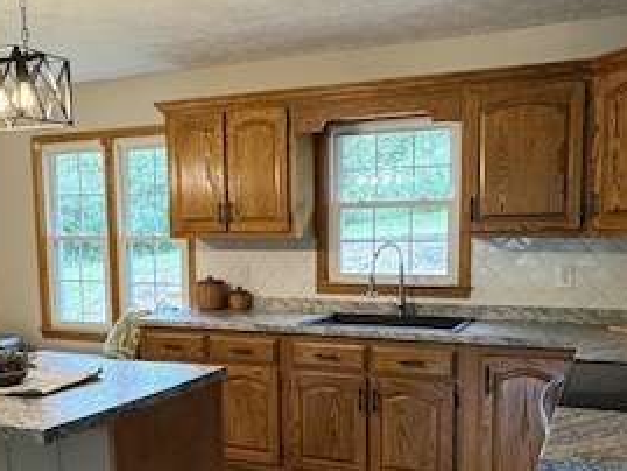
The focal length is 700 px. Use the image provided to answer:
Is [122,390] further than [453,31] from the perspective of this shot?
No

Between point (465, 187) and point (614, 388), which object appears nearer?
point (614, 388)

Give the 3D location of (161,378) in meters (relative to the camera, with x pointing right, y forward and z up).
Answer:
(-0.49, 2.20, -0.47)

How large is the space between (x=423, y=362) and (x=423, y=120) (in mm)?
1400

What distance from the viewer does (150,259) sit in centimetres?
480

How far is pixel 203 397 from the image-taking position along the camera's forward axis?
237 cm

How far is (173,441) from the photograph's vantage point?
2193mm

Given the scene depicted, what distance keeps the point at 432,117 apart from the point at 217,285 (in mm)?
1629

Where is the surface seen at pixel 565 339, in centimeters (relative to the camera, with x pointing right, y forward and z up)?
(114, 315, -48)

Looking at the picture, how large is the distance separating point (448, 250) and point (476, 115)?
79cm

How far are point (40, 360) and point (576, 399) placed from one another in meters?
1.81

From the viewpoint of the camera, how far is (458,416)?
3262 mm

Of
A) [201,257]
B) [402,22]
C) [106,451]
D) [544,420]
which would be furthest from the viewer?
[201,257]

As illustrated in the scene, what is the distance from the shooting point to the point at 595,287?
3619 mm

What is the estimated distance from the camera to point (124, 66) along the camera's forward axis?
447 centimetres

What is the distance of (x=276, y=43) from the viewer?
3978mm

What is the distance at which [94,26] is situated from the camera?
3.58m

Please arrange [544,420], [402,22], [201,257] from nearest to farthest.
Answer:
[544,420] < [402,22] < [201,257]

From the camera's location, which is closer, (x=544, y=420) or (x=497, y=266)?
(x=544, y=420)

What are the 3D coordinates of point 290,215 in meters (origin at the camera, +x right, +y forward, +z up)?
(-0.13, 3.95, 0.09)

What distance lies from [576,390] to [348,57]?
8.43ft

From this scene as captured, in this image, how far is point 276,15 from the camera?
3453 millimetres

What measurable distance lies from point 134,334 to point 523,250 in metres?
2.16
